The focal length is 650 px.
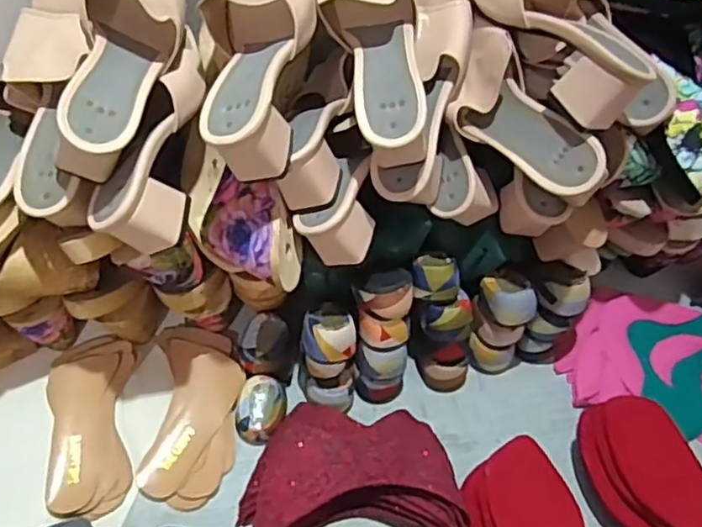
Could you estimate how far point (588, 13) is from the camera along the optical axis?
61.3 centimetres

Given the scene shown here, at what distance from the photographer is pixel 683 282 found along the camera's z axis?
0.805 metres

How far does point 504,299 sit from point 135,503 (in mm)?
411

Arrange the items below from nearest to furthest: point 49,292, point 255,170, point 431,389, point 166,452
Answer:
point 255,170 < point 49,292 < point 166,452 < point 431,389

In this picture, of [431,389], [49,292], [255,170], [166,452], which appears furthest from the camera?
[431,389]

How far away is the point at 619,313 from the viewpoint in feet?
2.509

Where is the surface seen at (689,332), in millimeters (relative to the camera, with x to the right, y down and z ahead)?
(393, 79, 776)

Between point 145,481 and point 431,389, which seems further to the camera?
point 431,389

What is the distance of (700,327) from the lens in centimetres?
77.2

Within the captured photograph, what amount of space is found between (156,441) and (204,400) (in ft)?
0.199

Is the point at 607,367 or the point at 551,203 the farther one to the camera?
the point at 607,367

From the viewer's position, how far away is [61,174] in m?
0.510

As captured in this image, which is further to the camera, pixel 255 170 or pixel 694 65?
pixel 694 65

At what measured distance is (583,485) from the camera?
65.7cm

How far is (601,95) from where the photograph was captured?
0.513 m

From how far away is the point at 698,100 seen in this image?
61.9 cm

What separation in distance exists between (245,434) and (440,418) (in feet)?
0.676

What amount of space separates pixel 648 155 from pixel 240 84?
393mm

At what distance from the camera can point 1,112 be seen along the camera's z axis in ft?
1.882

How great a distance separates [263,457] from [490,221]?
0.322 meters

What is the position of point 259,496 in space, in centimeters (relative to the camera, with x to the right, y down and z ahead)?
(-8.6, 21.6, 61.3)

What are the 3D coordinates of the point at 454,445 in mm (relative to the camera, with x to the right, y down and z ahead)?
(106, 188, 688)

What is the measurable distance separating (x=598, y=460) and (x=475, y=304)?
0.187 meters
